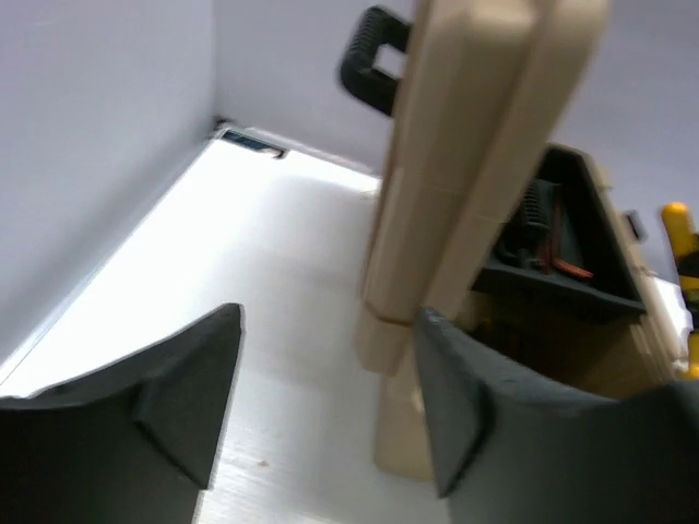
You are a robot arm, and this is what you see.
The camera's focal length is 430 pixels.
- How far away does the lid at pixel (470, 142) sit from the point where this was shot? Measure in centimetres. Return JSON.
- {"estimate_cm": 14.3}
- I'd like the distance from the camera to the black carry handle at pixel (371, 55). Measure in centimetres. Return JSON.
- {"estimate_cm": 31.6}
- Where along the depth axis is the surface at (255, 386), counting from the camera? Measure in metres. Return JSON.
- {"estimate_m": 0.442}
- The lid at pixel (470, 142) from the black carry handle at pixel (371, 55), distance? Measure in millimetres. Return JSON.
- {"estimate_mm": 209}
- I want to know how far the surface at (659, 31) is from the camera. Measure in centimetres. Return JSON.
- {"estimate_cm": 51.8}
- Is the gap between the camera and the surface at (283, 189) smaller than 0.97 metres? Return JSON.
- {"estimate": true}
